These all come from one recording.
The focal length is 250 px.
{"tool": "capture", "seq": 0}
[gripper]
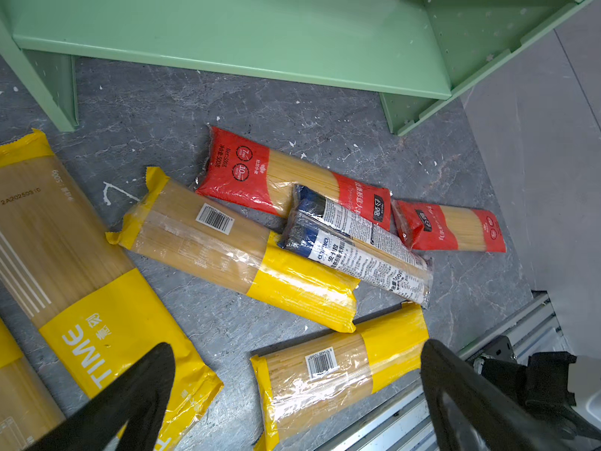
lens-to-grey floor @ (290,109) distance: 398 millimeters
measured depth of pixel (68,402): 232 millimeters
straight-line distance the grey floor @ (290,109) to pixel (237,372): 351 millimeters
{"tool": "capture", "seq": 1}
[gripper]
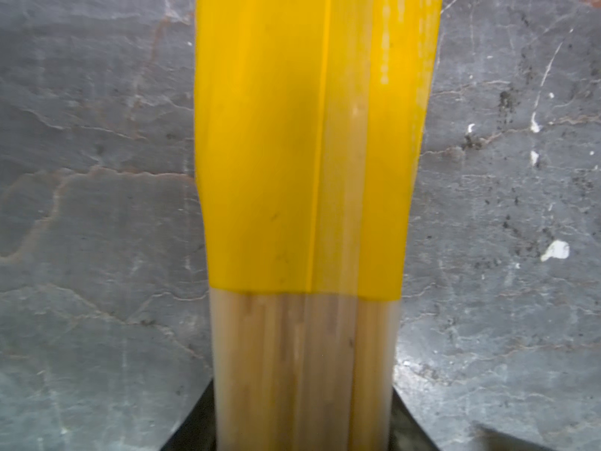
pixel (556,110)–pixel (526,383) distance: 111 millimeters
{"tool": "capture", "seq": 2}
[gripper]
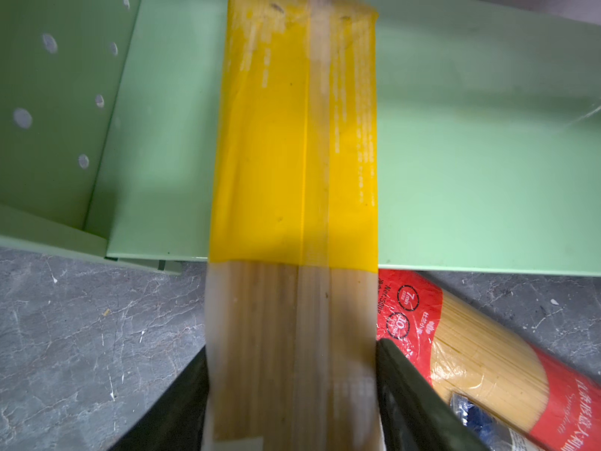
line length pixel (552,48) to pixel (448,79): 104 millimeters
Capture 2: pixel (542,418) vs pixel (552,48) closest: pixel (552,48)
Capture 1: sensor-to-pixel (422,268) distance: 108 millimeters
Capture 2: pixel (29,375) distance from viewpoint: 202 millimeters
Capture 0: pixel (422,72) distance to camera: 355 millimeters
